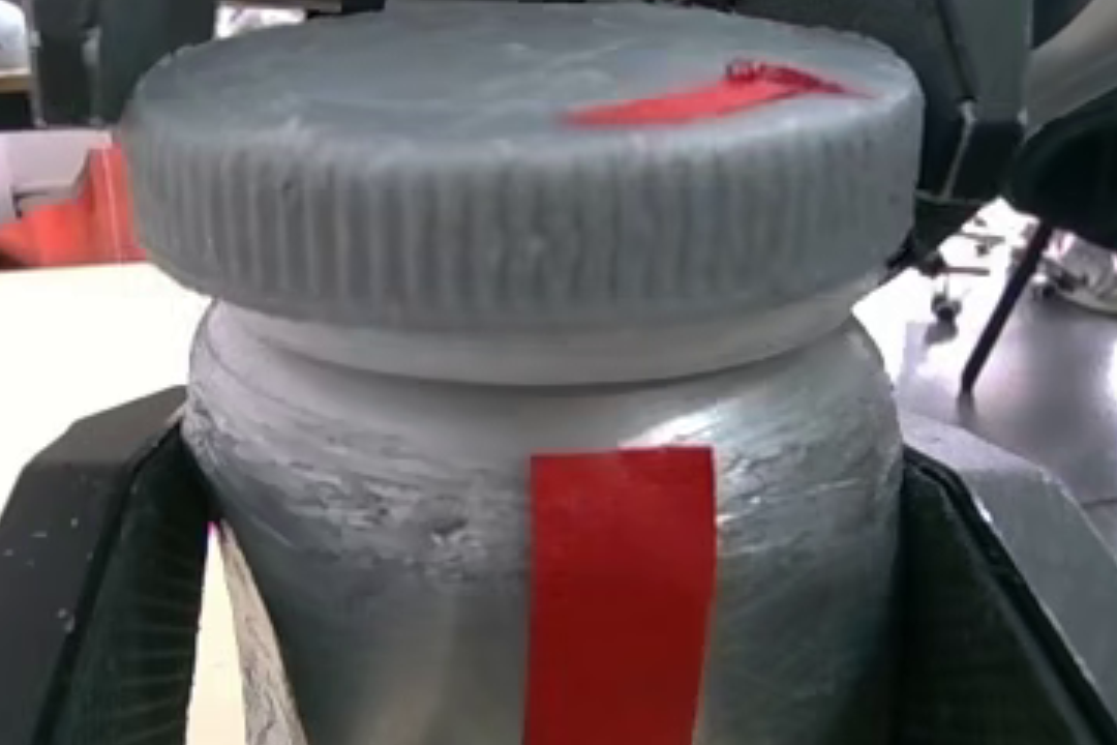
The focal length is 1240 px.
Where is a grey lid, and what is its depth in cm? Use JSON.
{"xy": [451, 169], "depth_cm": 6.1}
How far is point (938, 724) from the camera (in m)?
0.077
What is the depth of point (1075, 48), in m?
0.271
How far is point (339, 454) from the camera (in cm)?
7.2
